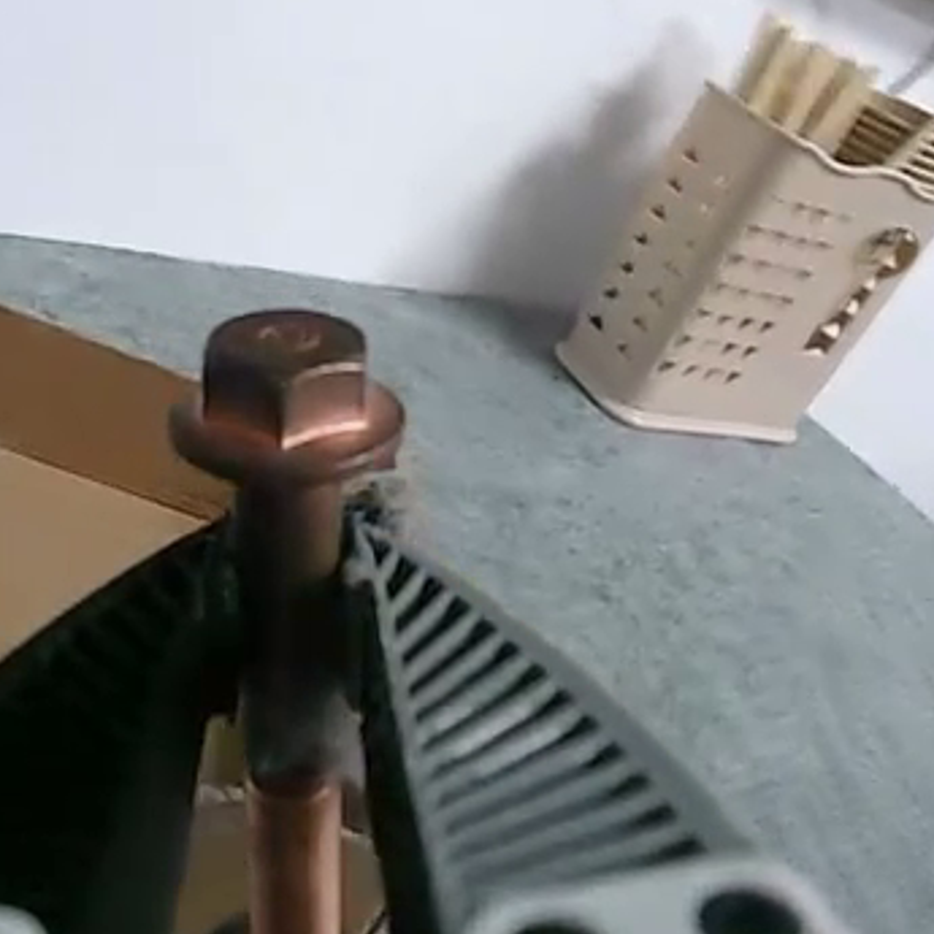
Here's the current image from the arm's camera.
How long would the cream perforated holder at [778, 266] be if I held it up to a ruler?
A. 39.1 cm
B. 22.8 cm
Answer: B. 22.8 cm
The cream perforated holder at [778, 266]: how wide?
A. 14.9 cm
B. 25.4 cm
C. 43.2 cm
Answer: A. 14.9 cm
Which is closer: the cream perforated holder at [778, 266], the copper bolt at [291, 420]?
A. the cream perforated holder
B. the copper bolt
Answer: B. the copper bolt
